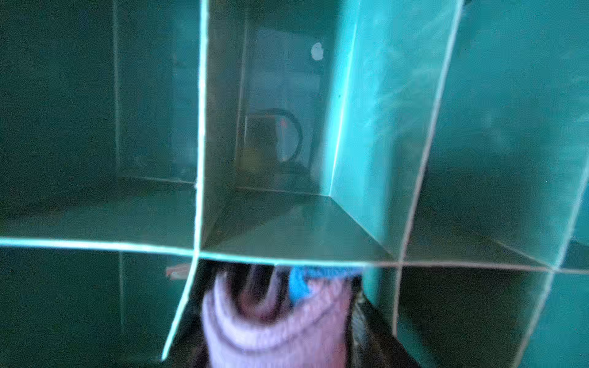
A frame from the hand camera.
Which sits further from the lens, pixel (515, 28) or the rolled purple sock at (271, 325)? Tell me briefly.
Pixel (515, 28) is further away.
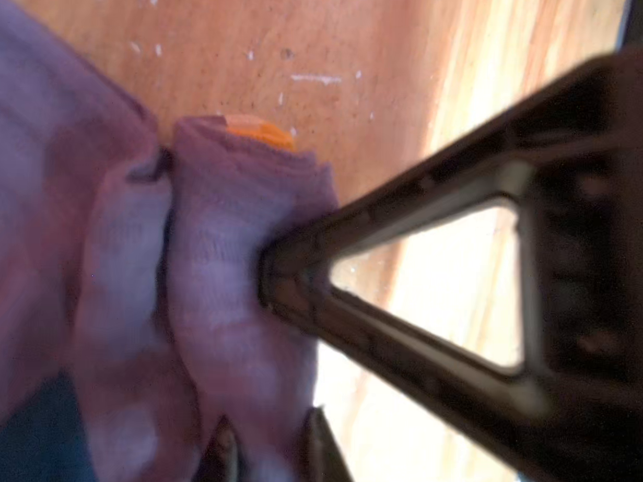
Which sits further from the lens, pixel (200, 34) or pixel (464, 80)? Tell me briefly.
Pixel (464, 80) is further away.
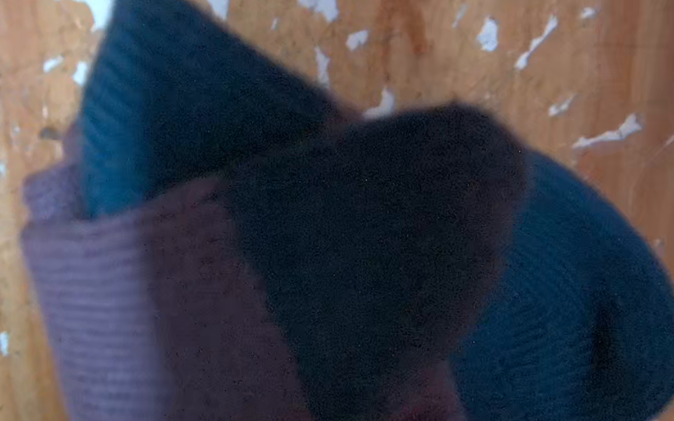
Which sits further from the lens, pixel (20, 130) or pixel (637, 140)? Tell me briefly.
Pixel (637, 140) is further away.
